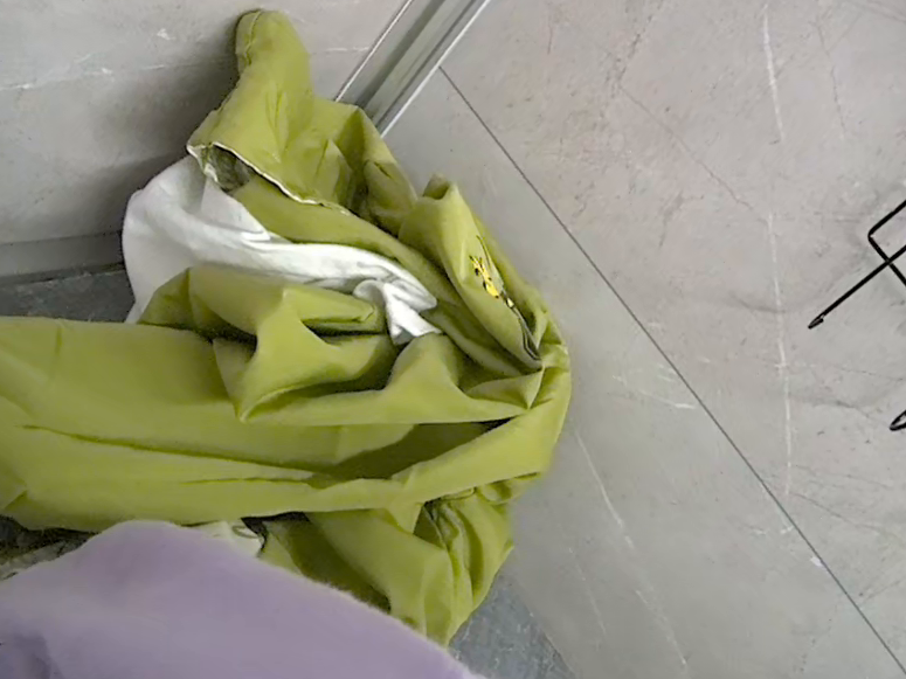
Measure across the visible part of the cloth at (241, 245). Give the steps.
Actual span ≈ 15.7 cm
Edges: (122, 235), (385, 258)
Span in the image = √((385 - 122)² + (258 - 235)²) = 264 px
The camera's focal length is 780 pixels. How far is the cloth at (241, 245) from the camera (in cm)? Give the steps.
Depth = focal length × actual span / span in the image = 780 × 15.7 / 264 = 46.4 cm
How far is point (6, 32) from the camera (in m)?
0.362
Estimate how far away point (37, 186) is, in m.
0.453
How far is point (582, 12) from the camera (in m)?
0.548
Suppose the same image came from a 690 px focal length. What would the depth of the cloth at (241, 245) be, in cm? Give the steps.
Depth = focal length × actual span / span in the image = 690 × 15.7 / 264 = 41.0 cm
